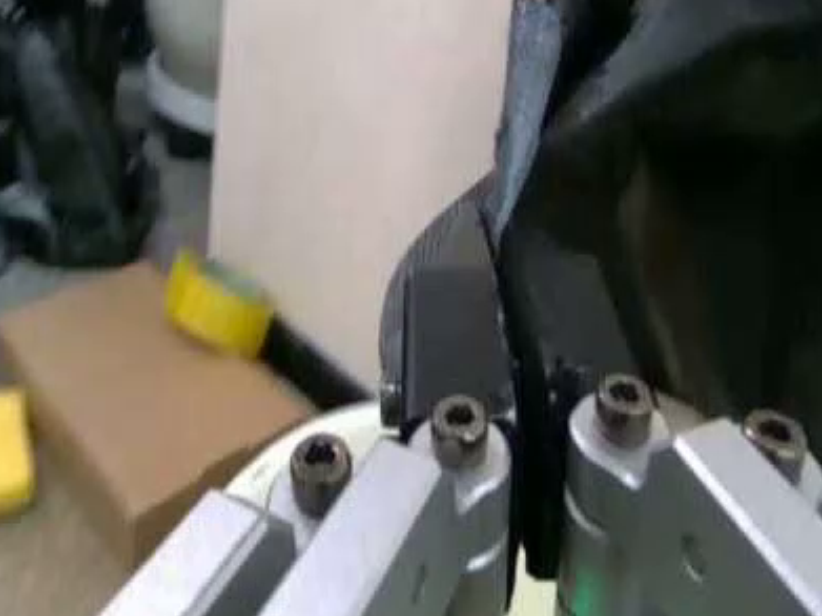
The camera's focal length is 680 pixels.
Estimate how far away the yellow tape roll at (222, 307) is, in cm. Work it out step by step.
Real size ≈ 11.3 cm
Edges: (169, 281), (266, 330)
Size in the image = √((266 - 169)² + (330 - 281)²) = 109 px
Depth = focal length × real size / size in the image = 680 × 11.3 / 109 = 70.5 cm
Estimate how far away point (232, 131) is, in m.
0.829
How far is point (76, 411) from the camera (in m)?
0.625
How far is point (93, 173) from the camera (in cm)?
92.7
